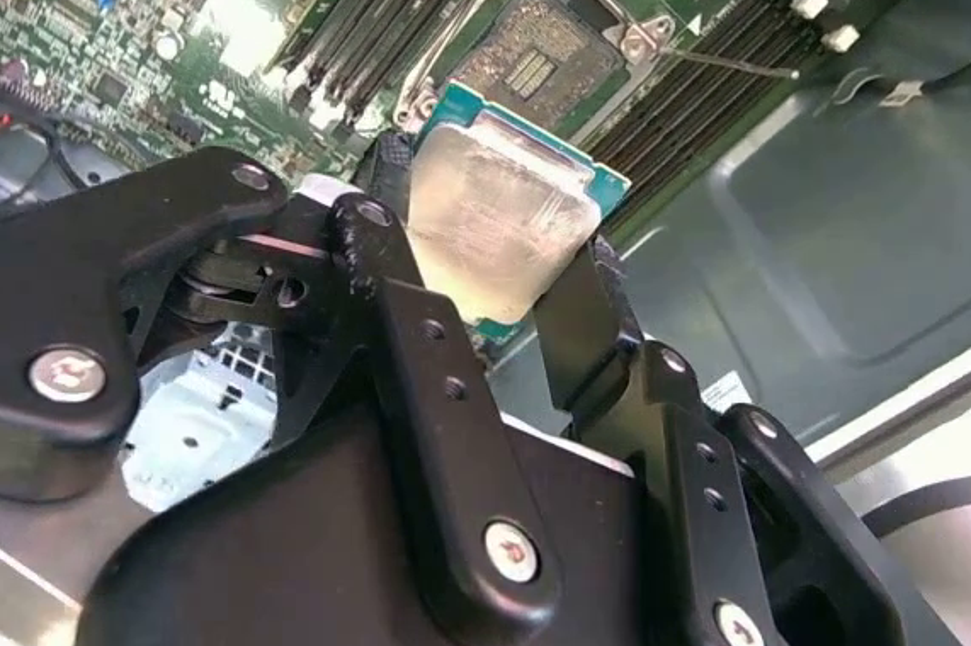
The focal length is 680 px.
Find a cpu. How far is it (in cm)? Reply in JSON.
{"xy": [500, 216], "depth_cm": 14.3}
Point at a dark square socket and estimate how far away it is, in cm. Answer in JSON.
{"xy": [539, 50], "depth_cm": 26.3}
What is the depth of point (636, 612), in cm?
7.1
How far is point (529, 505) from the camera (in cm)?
6.8
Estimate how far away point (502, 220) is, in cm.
14.4
